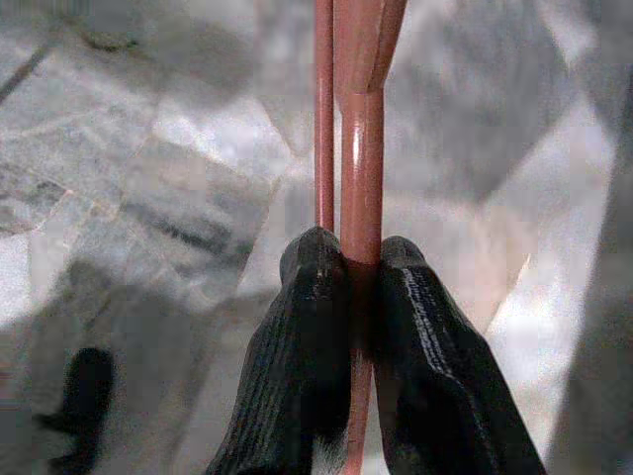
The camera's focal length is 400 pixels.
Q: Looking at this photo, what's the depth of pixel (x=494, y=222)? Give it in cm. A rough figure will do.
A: Close to 74cm.
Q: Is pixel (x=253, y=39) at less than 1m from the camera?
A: Yes
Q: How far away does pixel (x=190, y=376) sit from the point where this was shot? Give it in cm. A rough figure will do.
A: Close to 67cm.
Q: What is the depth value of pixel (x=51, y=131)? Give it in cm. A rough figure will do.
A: Maybe 75cm.
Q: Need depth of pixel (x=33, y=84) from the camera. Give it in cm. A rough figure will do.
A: About 77cm from the camera.
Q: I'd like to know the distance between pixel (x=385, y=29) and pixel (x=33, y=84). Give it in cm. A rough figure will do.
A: About 93cm.
